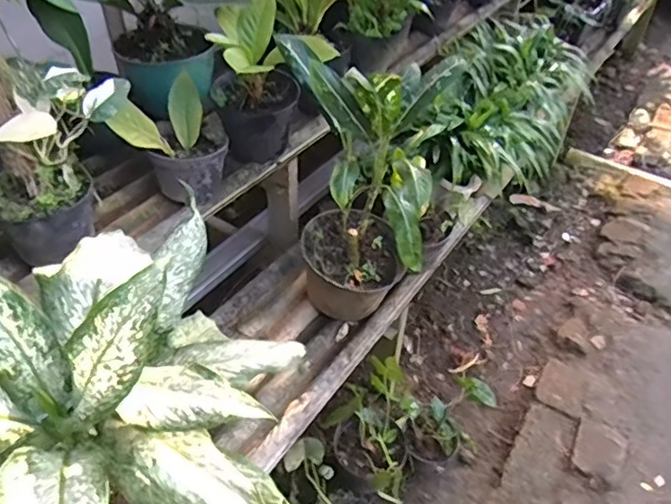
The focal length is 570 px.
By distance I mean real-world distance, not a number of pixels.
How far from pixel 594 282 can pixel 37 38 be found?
6.474ft

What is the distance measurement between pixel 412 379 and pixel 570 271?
846 millimetres

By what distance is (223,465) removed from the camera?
59.9 centimetres

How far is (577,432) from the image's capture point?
1.65m

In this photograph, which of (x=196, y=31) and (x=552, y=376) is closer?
(x=196, y=31)

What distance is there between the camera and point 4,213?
0.95 m

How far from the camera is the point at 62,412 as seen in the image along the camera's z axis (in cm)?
66.2

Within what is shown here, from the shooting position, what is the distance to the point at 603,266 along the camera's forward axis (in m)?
2.25

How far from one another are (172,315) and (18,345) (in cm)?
16.8

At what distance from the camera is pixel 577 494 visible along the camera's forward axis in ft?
5.04

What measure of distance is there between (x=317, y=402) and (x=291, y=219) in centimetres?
53.2

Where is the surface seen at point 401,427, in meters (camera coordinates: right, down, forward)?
(0.181, 0.480, 1.567)

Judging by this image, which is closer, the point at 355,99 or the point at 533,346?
the point at 355,99

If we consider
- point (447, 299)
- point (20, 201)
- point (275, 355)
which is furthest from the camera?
point (447, 299)

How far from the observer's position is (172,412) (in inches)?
22.72

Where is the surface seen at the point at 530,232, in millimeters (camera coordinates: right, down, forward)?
(822, -82, 2421)

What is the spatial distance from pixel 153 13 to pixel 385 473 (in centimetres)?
120.6

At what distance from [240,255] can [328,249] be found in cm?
36.7

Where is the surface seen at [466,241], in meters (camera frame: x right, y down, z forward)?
(0.551, -0.044, 2.413)

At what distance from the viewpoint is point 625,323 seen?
2.03m

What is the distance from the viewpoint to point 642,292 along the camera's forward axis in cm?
213.7

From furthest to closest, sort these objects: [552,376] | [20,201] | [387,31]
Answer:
[552,376], [387,31], [20,201]

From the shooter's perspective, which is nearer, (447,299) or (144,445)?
(144,445)
